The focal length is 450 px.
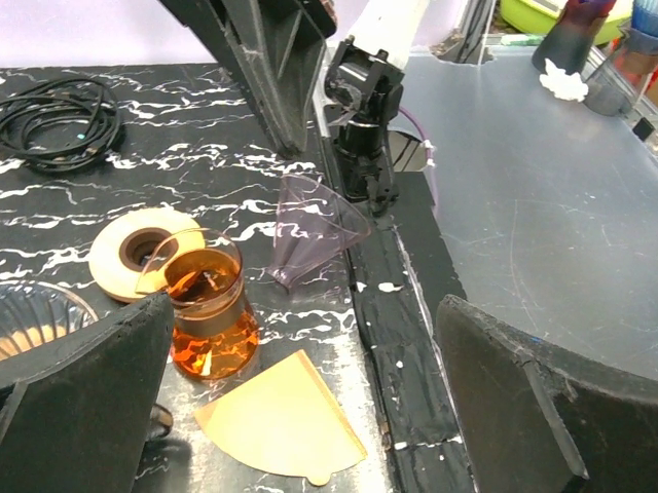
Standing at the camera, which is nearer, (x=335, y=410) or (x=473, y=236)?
(x=335, y=410)

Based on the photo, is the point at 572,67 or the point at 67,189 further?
the point at 572,67

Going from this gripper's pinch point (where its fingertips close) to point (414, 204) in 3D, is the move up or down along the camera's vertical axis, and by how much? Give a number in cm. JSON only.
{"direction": "up", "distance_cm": 7.3}

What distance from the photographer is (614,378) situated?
3.26 inches

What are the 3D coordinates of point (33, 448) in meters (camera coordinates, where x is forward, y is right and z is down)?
(0.074, -0.051, 0.035)

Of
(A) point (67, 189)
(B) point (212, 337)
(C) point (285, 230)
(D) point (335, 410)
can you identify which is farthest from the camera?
(A) point (67, 189)

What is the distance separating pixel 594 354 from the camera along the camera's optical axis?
469mm

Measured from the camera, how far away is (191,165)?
0.587 metres

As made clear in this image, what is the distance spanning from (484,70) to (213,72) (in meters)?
0.476

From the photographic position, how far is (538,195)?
614mm

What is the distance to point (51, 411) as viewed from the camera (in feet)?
0.259

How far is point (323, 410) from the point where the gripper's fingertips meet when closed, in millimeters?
286

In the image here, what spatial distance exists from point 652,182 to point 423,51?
1.407 feet

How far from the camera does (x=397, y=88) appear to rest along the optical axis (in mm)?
529

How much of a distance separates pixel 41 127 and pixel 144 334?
62.6 cm

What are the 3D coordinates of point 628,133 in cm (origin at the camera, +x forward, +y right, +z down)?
(72.9, 48.1, -18.2)

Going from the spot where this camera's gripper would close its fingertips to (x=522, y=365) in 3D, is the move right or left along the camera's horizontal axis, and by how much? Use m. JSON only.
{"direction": "right", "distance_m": 0.049}

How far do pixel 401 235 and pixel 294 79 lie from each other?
336mm

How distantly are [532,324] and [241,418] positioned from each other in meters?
0.319

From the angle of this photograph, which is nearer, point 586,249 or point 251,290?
point 251,290

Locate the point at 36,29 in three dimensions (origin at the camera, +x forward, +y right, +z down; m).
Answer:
(0.686, -0.467, -0.347)

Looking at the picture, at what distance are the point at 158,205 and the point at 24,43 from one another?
0.435 metres

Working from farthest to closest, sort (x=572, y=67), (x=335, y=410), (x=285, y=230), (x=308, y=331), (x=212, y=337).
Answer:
(x=572, y=67)
(x=285, y=230)
(x=308, y=331)
(x=335, y=410)
(x=212, y=337)

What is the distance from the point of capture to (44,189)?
537mm

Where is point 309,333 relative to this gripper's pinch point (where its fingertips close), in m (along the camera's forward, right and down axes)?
(0.302, -0.011, 0.069)

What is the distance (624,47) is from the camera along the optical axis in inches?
27.54

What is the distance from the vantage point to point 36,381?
75mm
